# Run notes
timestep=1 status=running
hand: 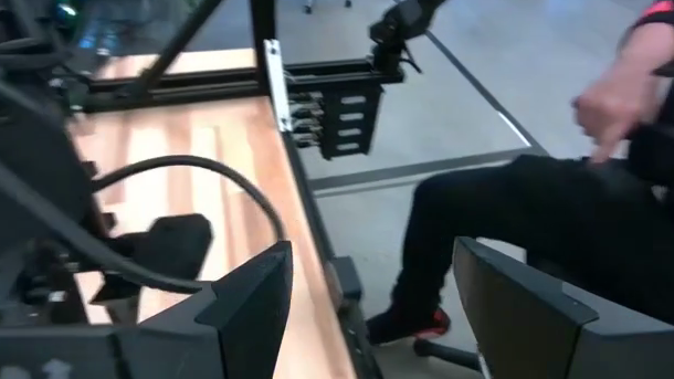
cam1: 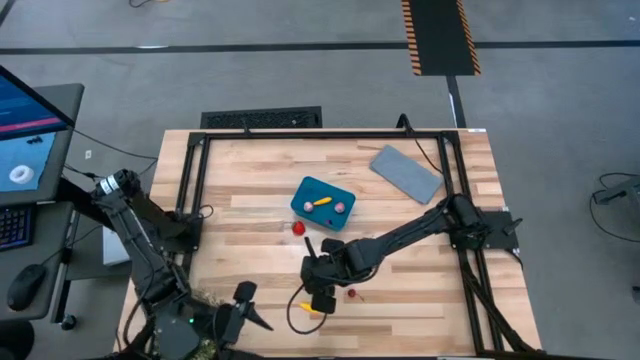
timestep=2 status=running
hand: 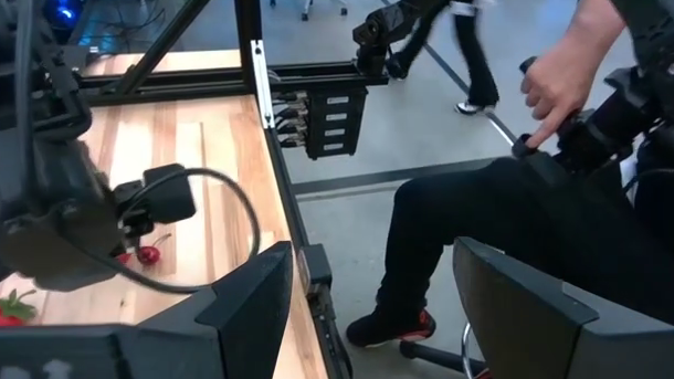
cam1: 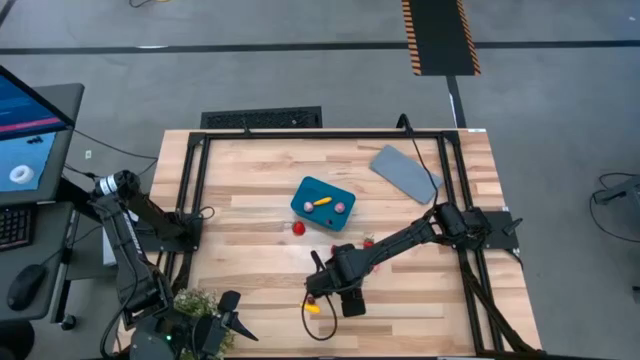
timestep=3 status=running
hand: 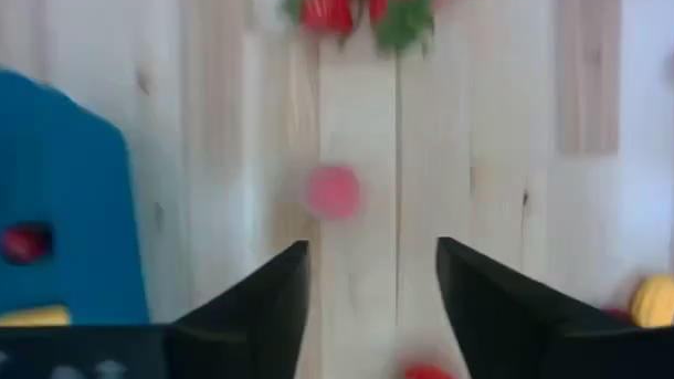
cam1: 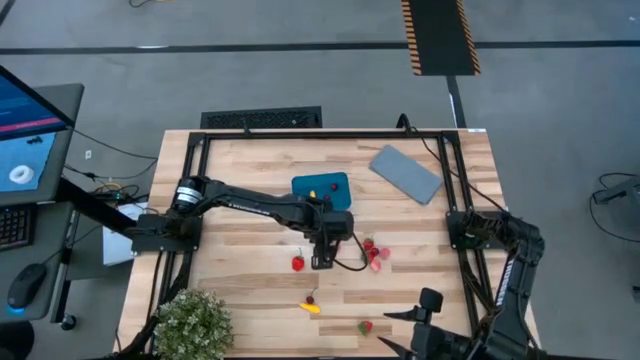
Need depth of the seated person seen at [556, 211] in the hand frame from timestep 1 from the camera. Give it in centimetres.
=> 63 cm
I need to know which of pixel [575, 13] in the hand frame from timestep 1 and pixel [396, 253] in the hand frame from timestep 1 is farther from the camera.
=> Pixel [575, 13] in the hand frame from timestep 1
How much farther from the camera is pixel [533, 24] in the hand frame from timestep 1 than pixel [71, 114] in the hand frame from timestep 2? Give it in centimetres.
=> 298 cm
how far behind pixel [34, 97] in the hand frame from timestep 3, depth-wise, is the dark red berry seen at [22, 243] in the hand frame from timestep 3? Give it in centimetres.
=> 4 cm
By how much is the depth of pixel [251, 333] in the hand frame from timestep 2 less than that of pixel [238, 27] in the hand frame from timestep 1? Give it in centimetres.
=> 258 cm
